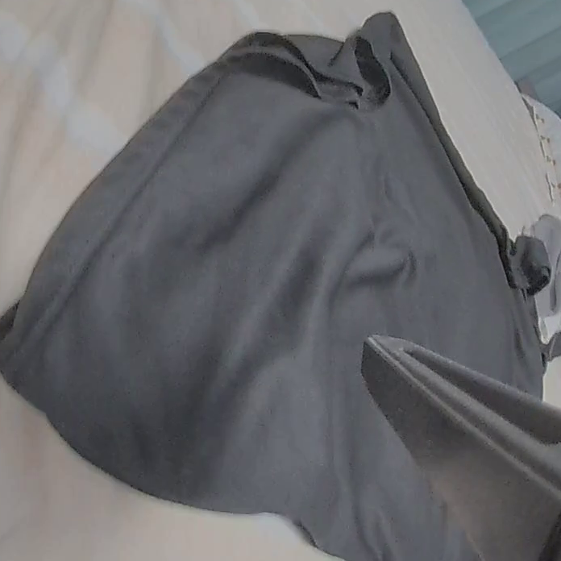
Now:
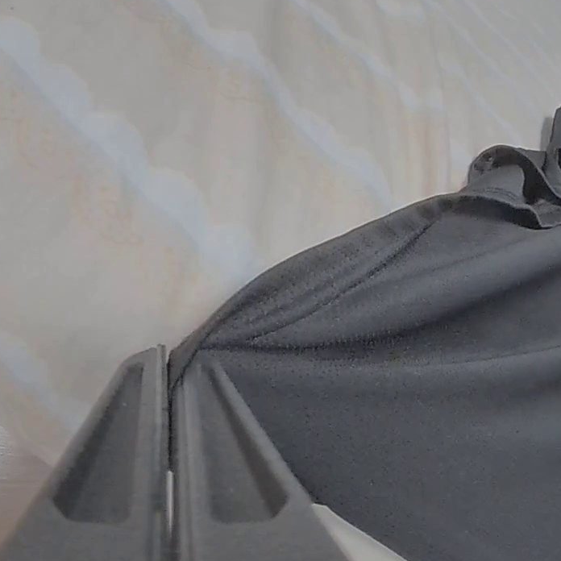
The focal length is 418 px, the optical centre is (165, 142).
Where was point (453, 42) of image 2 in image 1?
out of view
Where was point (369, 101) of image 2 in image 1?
out of view
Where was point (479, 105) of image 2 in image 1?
out of view
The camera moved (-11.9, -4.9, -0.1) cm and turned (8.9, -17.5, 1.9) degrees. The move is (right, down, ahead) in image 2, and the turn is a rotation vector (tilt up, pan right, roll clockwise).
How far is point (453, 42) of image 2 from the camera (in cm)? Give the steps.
Same point in image 1: out of view, so can't triangulate
Depth by eye ≈ 27.5 cm
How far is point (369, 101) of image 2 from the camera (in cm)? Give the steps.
Same point in image 1: out of view, so can't triangulate
Depth by eye ≈ 19.9 cm
